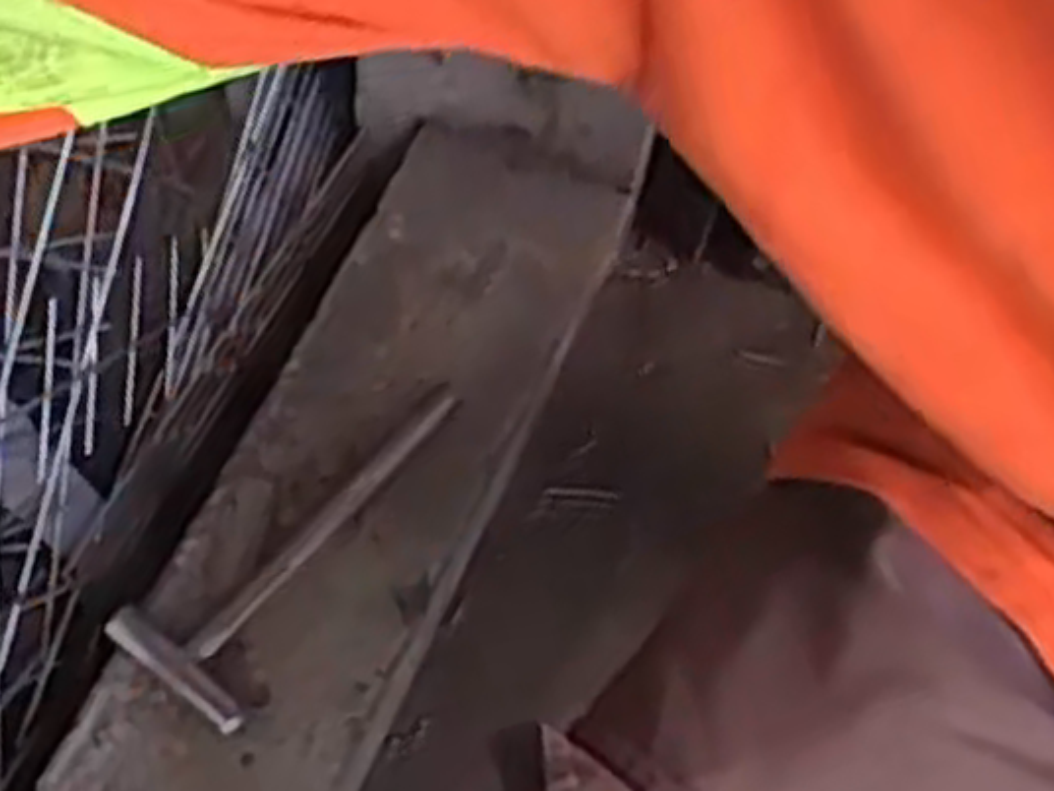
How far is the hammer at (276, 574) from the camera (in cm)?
86.1
